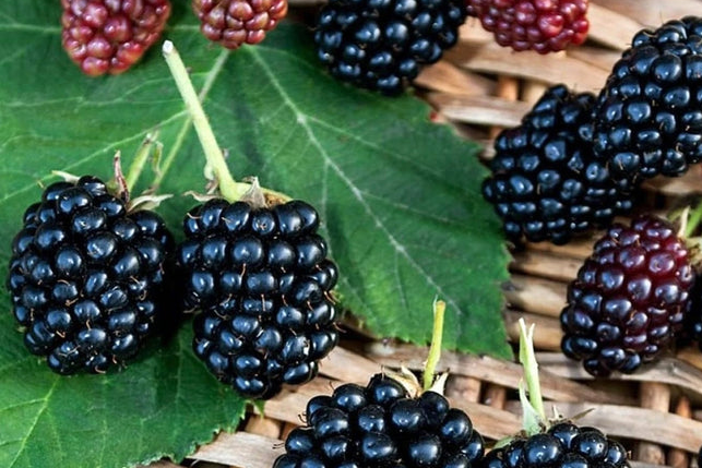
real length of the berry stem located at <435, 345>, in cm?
I make the berry stem located at <435, 345> about 1.1 cm.
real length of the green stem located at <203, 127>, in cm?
I make the green stem located at <203, 127> about 2.2 cm.
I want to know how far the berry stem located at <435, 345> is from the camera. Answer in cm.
The camera is 21.5 cm from the berry stem located at <435, 345>.
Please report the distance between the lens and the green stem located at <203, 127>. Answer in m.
Estimated at 0.221 m.
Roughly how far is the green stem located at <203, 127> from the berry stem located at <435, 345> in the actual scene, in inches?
About 1.6 in apart.
